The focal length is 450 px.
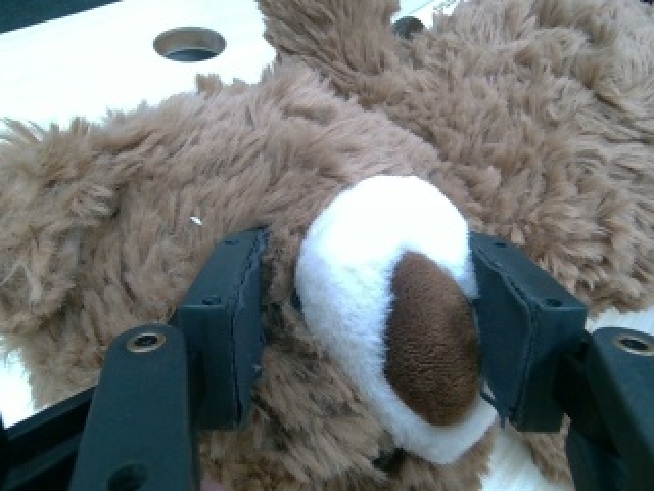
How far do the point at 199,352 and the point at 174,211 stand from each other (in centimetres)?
4.8

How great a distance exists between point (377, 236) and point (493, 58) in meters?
0.108

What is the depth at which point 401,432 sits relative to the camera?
9.3cm

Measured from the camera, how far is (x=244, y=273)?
0.086 metres

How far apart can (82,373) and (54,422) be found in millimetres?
45

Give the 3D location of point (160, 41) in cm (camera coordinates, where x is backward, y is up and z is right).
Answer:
(-31.5, 14.6, -11.9)

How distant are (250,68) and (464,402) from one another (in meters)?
0.272

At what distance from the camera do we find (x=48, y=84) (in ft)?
0.891

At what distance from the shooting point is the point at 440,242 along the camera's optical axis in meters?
0.098

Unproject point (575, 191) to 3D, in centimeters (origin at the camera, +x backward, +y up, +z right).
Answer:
(-14.8, 1.8, 8.3)

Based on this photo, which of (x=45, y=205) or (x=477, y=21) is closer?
(x=45, y=205)

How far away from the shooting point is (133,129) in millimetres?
116

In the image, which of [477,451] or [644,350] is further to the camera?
[477,451]

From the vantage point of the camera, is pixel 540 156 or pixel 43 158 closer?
pixel 43 158

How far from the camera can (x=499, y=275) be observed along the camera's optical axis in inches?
3.43

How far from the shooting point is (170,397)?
0.058m

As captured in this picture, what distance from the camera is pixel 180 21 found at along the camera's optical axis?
332 millimetres

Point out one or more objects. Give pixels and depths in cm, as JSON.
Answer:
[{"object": "white muzzle", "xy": [385, 297], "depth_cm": 9.3}, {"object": "teddy bear", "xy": [522, 131], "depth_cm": 15.4}]
